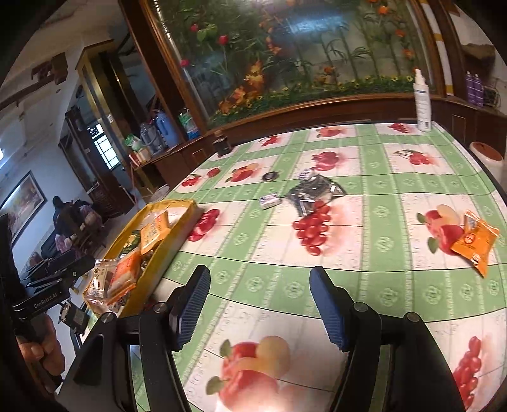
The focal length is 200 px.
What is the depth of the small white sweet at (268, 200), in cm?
33.0
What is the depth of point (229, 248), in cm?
28.7
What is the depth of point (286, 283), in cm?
20.9
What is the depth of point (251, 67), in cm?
101.6
